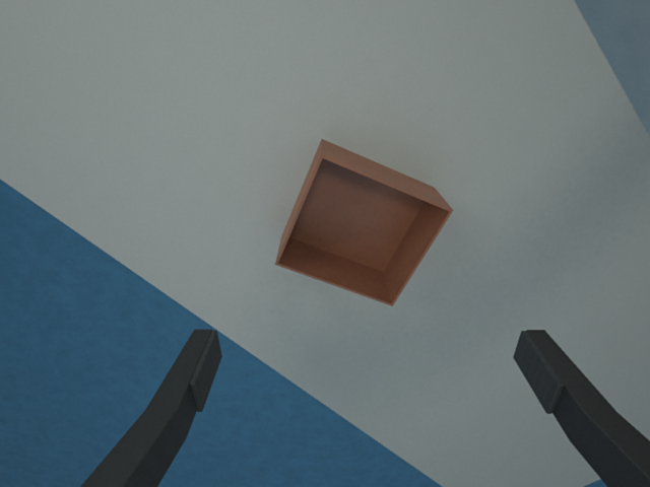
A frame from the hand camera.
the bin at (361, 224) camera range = 46.7 centimetres
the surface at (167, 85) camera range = 39.4 centimetres
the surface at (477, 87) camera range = 39.5 centimetres
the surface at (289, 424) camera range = 184.2 centimetres
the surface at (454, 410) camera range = 63.5 centimetres
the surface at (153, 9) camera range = 36.2 centimetres
